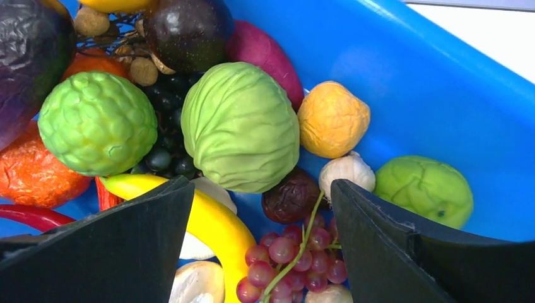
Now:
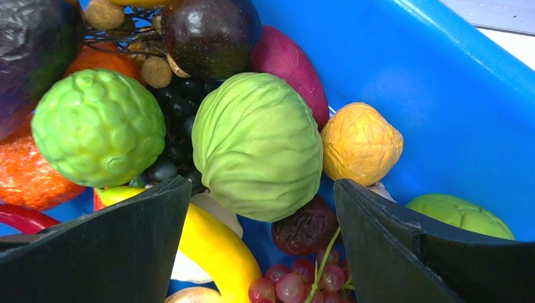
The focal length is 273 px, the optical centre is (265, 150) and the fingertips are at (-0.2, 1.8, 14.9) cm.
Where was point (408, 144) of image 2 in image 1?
[375, 113]
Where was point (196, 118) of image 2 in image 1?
[183, 108]
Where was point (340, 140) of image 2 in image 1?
[313, 115]
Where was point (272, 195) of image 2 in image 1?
[255, 165]
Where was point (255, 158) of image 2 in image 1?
[236, 134]
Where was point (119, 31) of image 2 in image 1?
[106, 37]
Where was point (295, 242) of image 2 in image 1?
[282, 209]
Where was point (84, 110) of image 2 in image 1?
[84, 106]
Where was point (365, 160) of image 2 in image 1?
[337, 131]
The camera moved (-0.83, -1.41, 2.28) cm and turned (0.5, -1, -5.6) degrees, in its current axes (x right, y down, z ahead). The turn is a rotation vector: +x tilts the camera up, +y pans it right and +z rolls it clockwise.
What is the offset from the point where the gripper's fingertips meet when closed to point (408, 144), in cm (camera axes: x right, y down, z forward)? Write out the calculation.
In image 1: (375, 113)
Lens distortion: small
Corrected for the turn = (375, 113) rotated by (-0.5, 1, 5.6) degrees = (383, 126)
Parallax in x = 383 - 408 = -25 px
Pixels from centre = 383 - 265 = 118 px
Depth = (focal length × move right - pixels from centre × move ahead) / parallax = (273 × (-0.83) - 118 × 2.28) / (-25) = (-226.59 - 269.04) / (-25) = -495.63 / (-25) = 19.8 cm
Right of the camera = (x - centre x) × depth / focal length = (408 - 265) × 19.8 / 273 = 10.4 cm
Down from the camera = (y - centre y) × depth / focal length = (144 - 150) × 19.8 / 273 = -0.4 cm
Offset = (right, down, depth) - fingertips = (10.4, -0.4, 19.8) - (-0.2, 1.8, 14.9) = (10.6, -2.2, 4.9) cm
Between the fingers? no
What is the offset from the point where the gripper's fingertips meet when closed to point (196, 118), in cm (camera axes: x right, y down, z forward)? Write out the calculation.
In image 1: (183, 108)
Lens distortion: small
Corrected for the turn = (183, 108) rotated by (-0.5, 1, 5.6) degrees = (193, 103)
Parallax in y = 103 - 118 = -15 px
Pixels from centre = 103 - 150 = -47 px
Depth = (focal length × move down - pixels from centre × move ahead) / parallax = (273 × (-1.41) - (-47) × 2.28) / (-15) = (-384.93 - (-107.16)) / (-15) = -277.77 / (-15) = 18.5 cm
Right of the camera = (x - centre x) × depth / focal length = (196 - 265) × 18.5 / 273 = -4.7 cm
Down from the camera = (y - centre y) × depth / focal length = (118 - 150) × 18.5 / 273 = -2.2 cm
Offset = (right, down, depth) - fingertips = (-4.7, -2.2, 18.5) - (-0.2, 1.8, 14.9) = (-4.5, -4.0, 3.6) cm
Between the fingers? no
